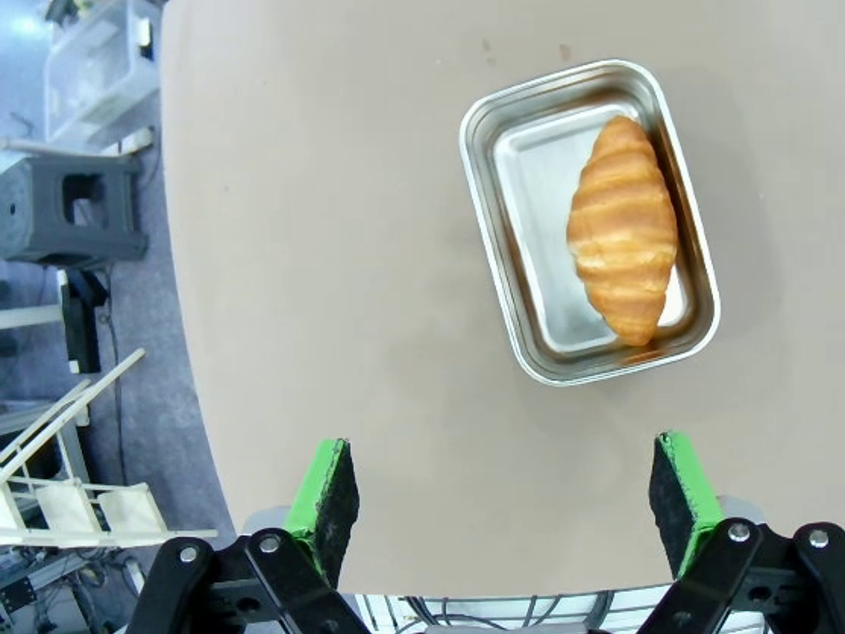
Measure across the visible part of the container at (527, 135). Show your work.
Real size ≈ 12.8 cm
Edge pixels: (487, 251), (694, 195)
Size in pixels = √((694 − 487)² + (251 − 195)²) = 214 px
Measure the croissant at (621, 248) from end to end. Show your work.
Real size ≈ 14.7 cm
Edge pixels: (621, 117), (621, 342)
Size in pixels = 342 − 117 = 225 px
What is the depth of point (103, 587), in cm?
172.1
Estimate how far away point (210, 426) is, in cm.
46.4
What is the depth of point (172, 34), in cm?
44.4
